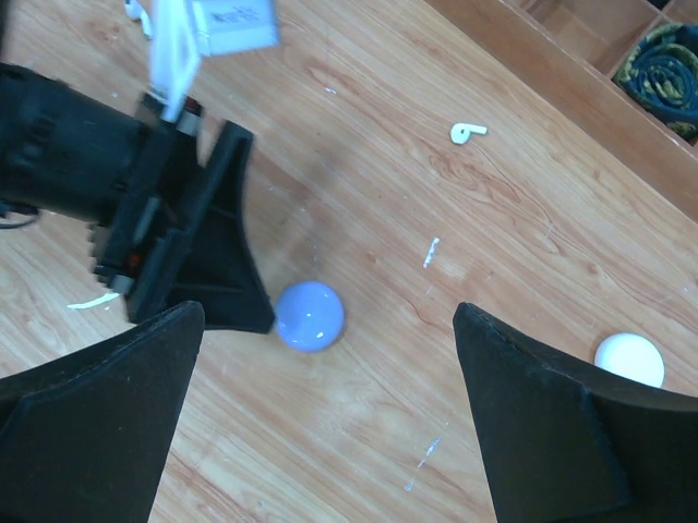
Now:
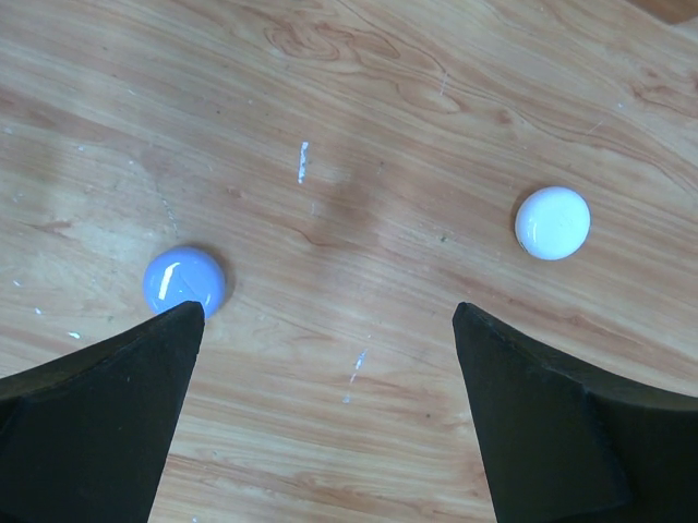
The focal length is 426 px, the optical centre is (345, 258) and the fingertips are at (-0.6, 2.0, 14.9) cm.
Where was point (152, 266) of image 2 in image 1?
[287, 291]
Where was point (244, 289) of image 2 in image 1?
[352, 339]
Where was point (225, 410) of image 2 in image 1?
[289, 456]
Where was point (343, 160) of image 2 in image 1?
[462, 261]
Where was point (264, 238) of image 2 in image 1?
[382, 300]
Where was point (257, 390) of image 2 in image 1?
[328, 445]
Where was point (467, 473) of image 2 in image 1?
out of view
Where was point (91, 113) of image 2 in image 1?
[289, 169]
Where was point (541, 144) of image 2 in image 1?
[620, 298]
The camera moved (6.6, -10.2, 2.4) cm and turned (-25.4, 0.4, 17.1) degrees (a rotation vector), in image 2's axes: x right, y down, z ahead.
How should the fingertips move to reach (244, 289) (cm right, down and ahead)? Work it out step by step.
In image 1: (352, 339)
Lens distortion: small
With the camera's turn undone = (352, 339) rotated by (25.4, -0.4, -17.1) degrees = (344, 144)
Parallax in y = 144 - 289 = -145 px
Pixels from centre = 144 - 258 = -114 px
Depth = (focal length × move down - pixels from centre × move ahead) / parallax = (426 × (-10.2) - (-114) × 2.4) / (-145) = (-4345.2 - (-273.6)) / (-145) = -4071.6 / (-145) = 28.1 cm
Right of the camera = (x - centre x) × depth / focal length = (244 - 345) × 28.1 / 426 = -6.7 cm
Down from the camera = (y - centre y) × depth / focal length = (289 - 258) × 28.1 / 426 = 2.0 cm
From the fingertips = (right, down, depth) - fingertips = (-6.7, 2.0, 28.1) - (-0.6, 2.0, 14.9) = (-6.1, 0.0, 13.2) cm
If I closed now, would that point be between the fingertips? no
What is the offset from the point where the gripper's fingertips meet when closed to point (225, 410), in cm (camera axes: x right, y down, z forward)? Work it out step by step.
In image 1: (289, 456)
Lens distortion: small
With the camera's turn undone = (289, 456) rotated by (25.4, -0.4, -17.1) degrees = (320, 264)
Parallax in y = 264 - 410 = -146 px
Pixels from centre = 264 - 258 = 6 px
Depth = (focal length × move down - pixels from centre × move ahead) / parallax = (426 × (-10.2) - 6 × 2.4) / (-146) = (-4345.2 - 14.4) / (-146) = -4359.6 / (-146) = 29.9 cm
Right of the camera = (x - centre x) × depth / focal length = (225 - 345) × 29.9 / 426 = -8.4 cm
Down from the camera = (y - centre y) × depth / focal length = (410 - 258) × 29.9 / 426 = 10.7 cm
From the fingertips = (right, down, depth) - fingertips = (-8.4, 10.7, 29.9) - (-0.6, 2.0, 14.9) = (-7.8, 8.7, 15.0) cm
If I closed now, would that point be between the fingertips? no
